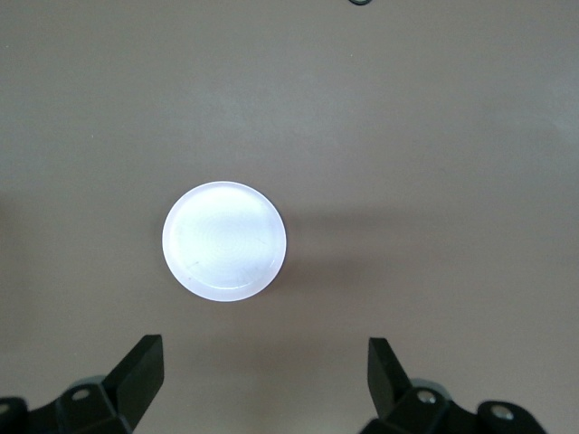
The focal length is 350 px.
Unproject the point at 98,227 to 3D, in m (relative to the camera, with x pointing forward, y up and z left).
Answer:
(0.528, -0.014, 0.294)

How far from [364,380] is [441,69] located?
1.641 ft

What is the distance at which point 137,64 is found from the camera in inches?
19.38

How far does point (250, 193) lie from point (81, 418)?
0.43 m

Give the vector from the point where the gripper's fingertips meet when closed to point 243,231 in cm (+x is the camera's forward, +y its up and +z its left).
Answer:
(37.0, 3.9, 6.2)

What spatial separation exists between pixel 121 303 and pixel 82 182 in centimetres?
19.5

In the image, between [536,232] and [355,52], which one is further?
[536,232]

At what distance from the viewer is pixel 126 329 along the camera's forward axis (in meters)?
0.56

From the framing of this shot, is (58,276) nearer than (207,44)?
No

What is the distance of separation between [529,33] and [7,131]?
2.519 ft

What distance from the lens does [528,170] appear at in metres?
0.53

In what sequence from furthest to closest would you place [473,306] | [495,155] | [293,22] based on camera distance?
[473,306] > [495,155] > [293,22]

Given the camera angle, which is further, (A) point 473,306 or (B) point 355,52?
(A) point 473,306

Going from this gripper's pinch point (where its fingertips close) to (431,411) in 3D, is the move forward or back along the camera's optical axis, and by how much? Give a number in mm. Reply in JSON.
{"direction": "back", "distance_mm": 66}

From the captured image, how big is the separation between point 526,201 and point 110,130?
63.7 centimetres

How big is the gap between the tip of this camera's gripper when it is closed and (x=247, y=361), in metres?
0.45

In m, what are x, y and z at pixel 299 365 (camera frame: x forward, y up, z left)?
(0.572, -0.242, -0.013)

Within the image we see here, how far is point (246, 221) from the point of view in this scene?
531 mm

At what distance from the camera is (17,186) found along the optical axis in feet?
1.69

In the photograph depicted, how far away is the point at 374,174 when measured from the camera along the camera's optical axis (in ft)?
1.73

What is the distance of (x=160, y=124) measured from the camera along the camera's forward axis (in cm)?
50.7

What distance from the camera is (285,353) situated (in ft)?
1.86

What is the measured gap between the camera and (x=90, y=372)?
0.56 meters

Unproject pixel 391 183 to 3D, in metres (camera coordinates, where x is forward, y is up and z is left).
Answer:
(0.530, 0.054, -0.151)

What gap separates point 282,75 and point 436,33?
0.750 feet

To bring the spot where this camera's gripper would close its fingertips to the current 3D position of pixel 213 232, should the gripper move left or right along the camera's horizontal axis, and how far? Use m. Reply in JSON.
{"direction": "left", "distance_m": 0.107}

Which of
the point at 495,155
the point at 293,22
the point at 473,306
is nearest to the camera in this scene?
the point at 293,22
